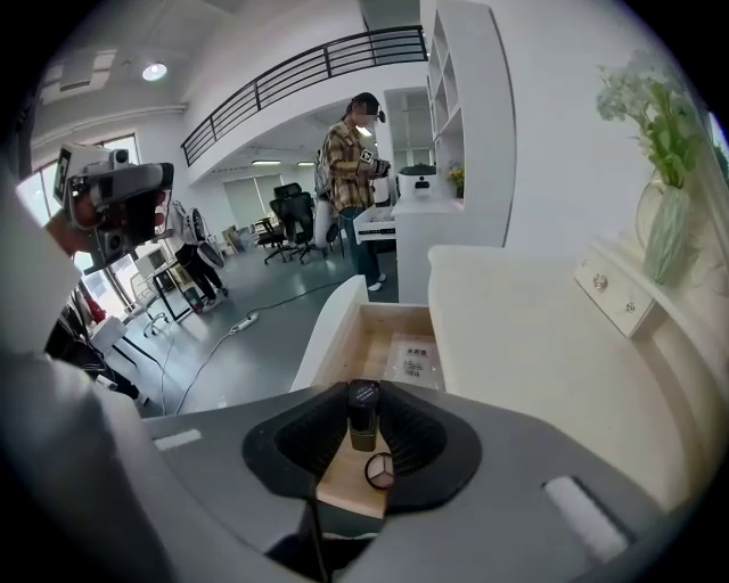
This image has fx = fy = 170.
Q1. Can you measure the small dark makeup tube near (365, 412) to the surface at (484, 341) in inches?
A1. 6.2 inches

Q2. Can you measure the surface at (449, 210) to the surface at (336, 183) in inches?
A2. 30.6 inches

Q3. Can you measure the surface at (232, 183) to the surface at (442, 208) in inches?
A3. 219.8 inches

